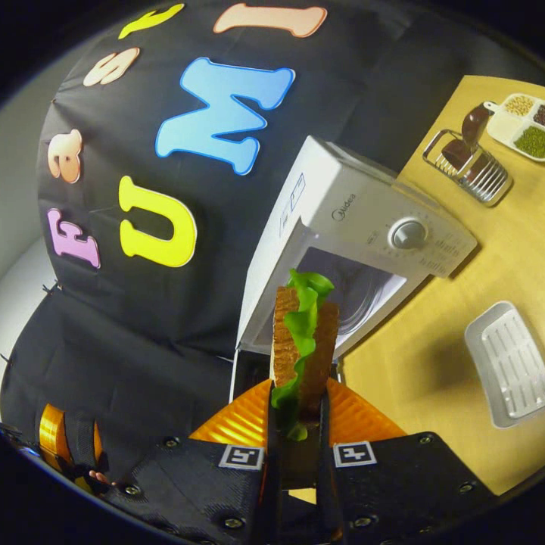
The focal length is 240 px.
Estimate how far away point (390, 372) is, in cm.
38.0
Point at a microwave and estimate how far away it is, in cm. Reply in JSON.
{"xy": [359, 229], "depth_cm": 25.1}
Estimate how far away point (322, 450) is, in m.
0.07
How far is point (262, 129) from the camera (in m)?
0.46
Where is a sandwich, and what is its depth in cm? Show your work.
Location: (292, 353)
Edge pixels: (270, 352), (331, 359)
Size in pixels = sqrt((331 - 270)**2 + (359 - 352)**2) = 61 px
Real size ~ 3.3 cm
Distance from the camera = focal length * real size / size in pixels = 240 * 3.3 / 61 = 13.0 cm
